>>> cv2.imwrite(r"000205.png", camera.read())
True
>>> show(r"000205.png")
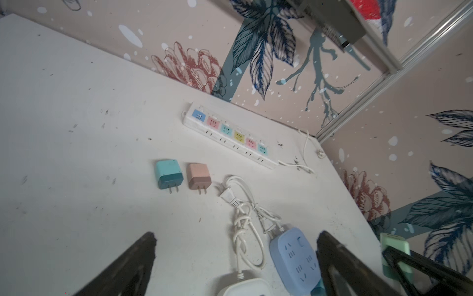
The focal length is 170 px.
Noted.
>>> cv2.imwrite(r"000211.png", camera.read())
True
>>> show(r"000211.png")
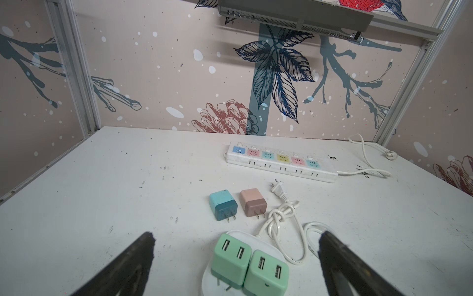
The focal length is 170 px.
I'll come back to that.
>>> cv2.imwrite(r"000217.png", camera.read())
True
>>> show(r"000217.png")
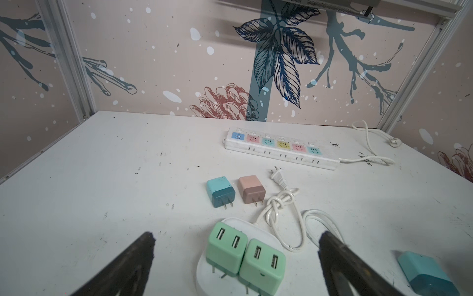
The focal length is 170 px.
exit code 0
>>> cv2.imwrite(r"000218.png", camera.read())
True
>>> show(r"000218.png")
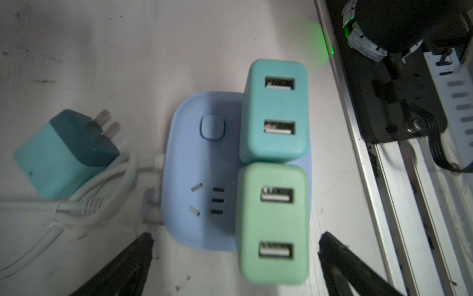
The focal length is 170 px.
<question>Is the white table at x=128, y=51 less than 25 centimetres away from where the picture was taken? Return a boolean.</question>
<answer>true</answer>
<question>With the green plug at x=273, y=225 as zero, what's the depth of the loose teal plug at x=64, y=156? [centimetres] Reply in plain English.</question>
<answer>by 4.9 centimetres</answer>
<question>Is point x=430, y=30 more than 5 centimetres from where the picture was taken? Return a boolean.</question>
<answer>true</answer>
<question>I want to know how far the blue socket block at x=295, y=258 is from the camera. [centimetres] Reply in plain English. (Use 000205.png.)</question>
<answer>It's roughly 33.1 centimetres from the lens.</answer>
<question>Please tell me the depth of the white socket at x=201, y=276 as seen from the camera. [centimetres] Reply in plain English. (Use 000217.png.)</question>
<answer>That's 18.9 centimetres.</answer>
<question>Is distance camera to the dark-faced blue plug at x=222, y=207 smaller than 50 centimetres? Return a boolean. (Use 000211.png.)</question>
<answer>true</answer>
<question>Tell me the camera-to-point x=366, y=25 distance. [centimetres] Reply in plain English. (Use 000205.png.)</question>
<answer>Approximately 54.6 centimetres.</answer>
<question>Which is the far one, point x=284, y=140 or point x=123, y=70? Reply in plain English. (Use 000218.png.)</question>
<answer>It would be point x=123, y=70.</answer>
